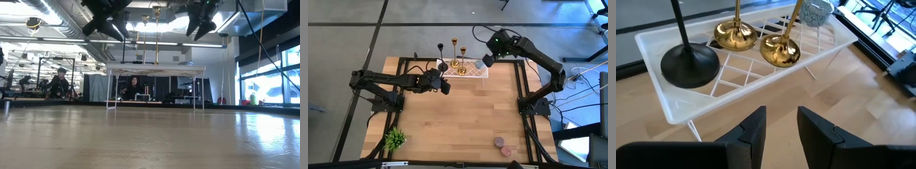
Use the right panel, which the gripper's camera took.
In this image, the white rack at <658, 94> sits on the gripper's left.
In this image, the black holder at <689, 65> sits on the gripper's left.
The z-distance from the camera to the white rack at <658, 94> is 16.1 cm.
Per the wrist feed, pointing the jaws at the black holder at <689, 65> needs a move up.
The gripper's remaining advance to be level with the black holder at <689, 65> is 7.6 cm.
